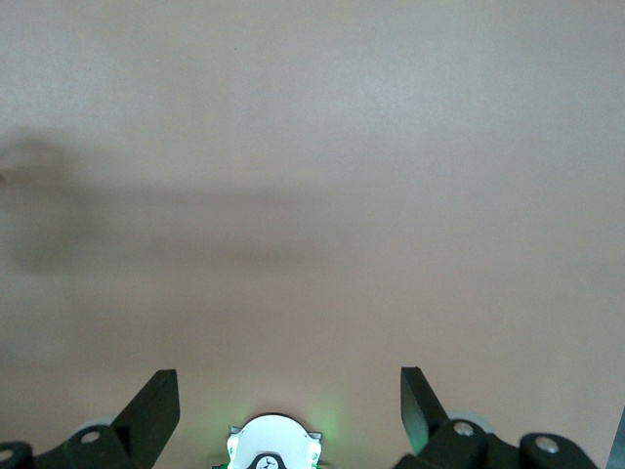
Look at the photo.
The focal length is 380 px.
Let me know the depth of the spot at column 223, row 113.
A. 29.2 cm B. 14.0 cm C. 60.9 cm
Answer:
C
Is the camera closer to the spot at column 540, row 74 than to the spot at column 73, row 424?
A. Yes B. No
Answer:
A
Which is the closer of the two, the spot at column 391, row 17 or the spot at column 431, row 436?
A. the spot at column 391, row 17 B. the spot at column 431, row 436
Answer:
B
For this image, determine the depth of the spot at column 108, row 31.
A. 220.3 cm B. 58.1 cm C. 29.8 cm D. 113.1 cm
Answer:
B
how far between the spot at column 540, row 74 and the spot at column 391, row 17
A. 15.1 cm B. 24.8 cm
Answer:
B
